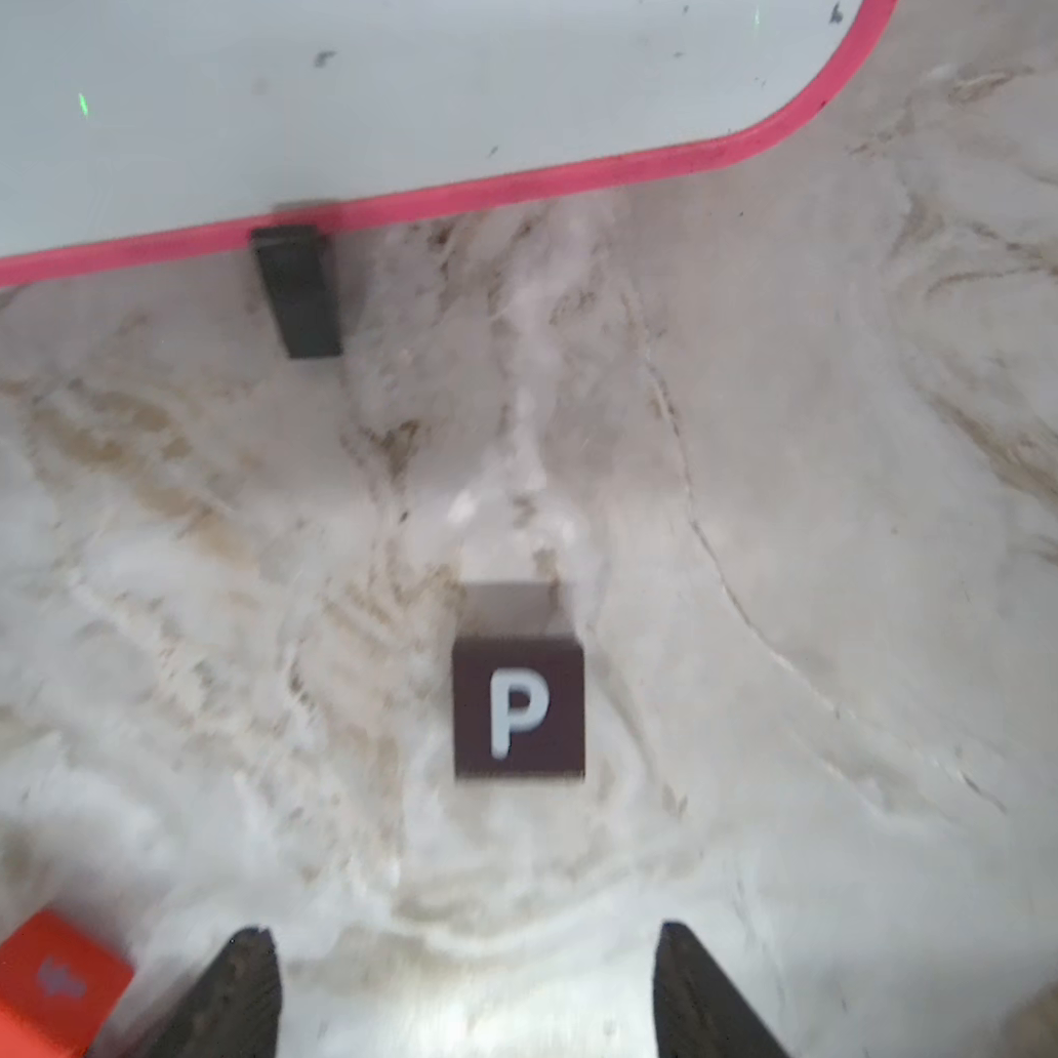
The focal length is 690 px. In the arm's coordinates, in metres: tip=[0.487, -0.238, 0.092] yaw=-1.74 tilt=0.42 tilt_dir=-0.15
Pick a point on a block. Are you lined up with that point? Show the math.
Block: at (518, 677)
Going straight down, the gripper lands at: (473, 772)
Offset right in the image ≈ 0.011 m
Offset up in the image ≈ 0.025 m
Image right, in the arm's axes = (cos(yaw), sin(yaw)) = (cos(-1.74), sin(-1.74)) = (-0.168, -0.986)
Image up, in the arm's axes = (-sin(yaw), cos(yaw)) = (0.986, -0.168)
Move = offset right * image right + offset up * image up = 0.011 * (-0.168, -0.986) + 0.025 * (0.986, -0.168) = (0.023, -0.015) m
Goal = tip + move = (0.487, -0.238) + (0.023, -0.015) = (0.510, -0.253) m
Length of the move = sqrt(0.023^2 + (-0.015)^2) = 0.027 m
Lined up (within 0.02 m)? 0.027 >= 0.02, so no
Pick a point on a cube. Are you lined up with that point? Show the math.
Cube: at (19, 1022)
Going straight down, the gripper lands at: (473, 772)
Offset right in the image ≈ -0.099 m
Offset up in the image ≈ -0.044 m
Image right, in the arm's axes = (cos(yaw), sin(yaw)) = (cos(-1.74), sin(-1.74)) = (-0.168, -0.986)
Image up, in the arm's axes = (-sin(yaw), cos(yaw)) = (0.986, -0.168)
Move = offset right * image right + offset up * image up = -0.099 * (-0.168, -0.986) + (-0.044) * (0.986, -0.168) = (-0.027, 0.105) m
Goal = tip + move = (0.487, -0.238) + (-0.027, 0.105) = (0.460, -0.133) m
Length of the move = sqrt((-0.027)^2 + 0.105^2) = 0.108 m
Lined up (within 0.02 m)? 0.108 >= 0.02, so no
